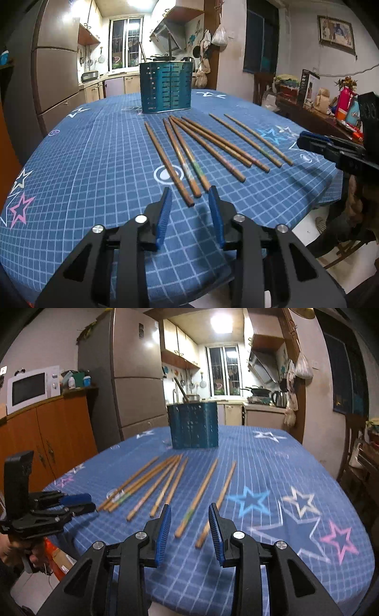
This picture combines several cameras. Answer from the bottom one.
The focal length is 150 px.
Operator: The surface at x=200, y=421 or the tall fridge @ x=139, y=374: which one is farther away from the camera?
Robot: the tall fridge @ x=139, y=374
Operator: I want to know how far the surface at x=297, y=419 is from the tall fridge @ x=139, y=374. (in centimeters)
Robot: 142.4 cm
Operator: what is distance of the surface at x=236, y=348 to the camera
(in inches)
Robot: 94.9 in
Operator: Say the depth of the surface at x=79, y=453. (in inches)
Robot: 31.3 in
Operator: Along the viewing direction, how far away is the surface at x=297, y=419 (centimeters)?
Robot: 104.6 cm
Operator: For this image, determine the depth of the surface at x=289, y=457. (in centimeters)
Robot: 32.5 cm
